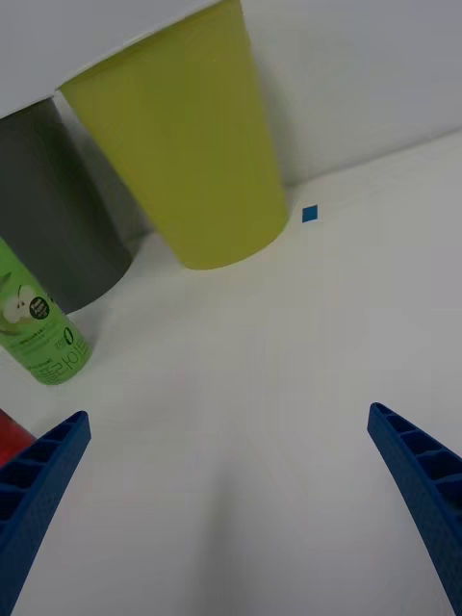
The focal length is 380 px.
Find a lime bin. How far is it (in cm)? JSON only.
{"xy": [192, 144], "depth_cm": 35.5}
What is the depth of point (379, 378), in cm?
25.0
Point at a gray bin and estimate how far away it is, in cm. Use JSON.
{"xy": [54, 208], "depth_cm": 43.5}
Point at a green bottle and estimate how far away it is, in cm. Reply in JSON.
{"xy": [43, 327], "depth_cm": 35.8}
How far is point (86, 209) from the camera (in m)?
0.472
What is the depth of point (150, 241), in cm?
59.8
